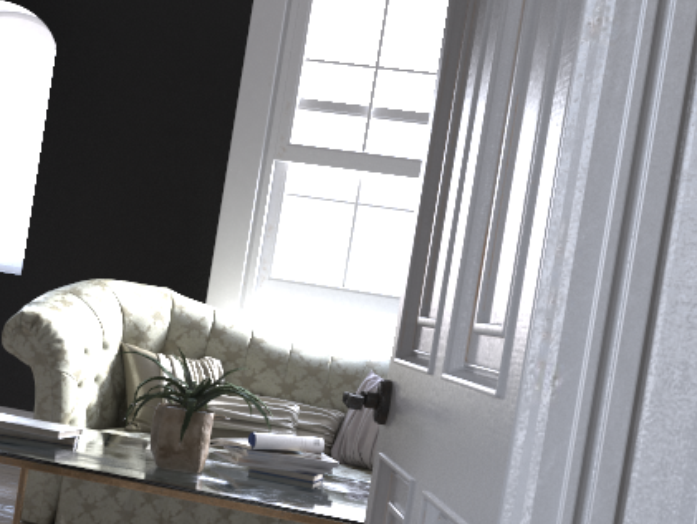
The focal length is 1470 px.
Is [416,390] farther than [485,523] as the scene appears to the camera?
Yes

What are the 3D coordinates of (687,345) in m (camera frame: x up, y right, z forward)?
(-0.05, 0.19, 0.85)

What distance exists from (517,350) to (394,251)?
20.3 feet

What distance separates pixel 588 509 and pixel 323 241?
705cm

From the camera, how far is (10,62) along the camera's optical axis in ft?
28.3

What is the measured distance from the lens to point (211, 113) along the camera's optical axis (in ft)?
26.5

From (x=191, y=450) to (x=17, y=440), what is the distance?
586 mm

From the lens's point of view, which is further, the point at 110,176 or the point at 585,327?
the point at 110,176

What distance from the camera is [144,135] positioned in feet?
26.6

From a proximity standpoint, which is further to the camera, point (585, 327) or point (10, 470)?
point (10, 470)

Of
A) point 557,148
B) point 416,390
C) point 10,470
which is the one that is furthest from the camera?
point 10,470

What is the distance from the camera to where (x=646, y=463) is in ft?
2.79

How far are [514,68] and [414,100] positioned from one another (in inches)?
228

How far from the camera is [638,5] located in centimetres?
87

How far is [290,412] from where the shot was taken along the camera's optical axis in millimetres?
6854

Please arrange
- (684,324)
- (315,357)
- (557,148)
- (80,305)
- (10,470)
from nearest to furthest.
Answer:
1. (684,324)
2. (557,148)
3. (80,305)
4. (315,357)
5. (10,470)

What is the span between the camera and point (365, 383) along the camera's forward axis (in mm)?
7019

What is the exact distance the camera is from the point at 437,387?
2.10 meters

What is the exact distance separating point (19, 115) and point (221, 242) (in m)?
1.66

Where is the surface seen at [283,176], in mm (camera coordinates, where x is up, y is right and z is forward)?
(457, -350, 7924)

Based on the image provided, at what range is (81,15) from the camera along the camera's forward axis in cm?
822

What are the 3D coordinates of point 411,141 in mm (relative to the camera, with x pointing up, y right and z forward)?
(625, 321, 7800)

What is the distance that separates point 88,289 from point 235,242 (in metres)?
1.12
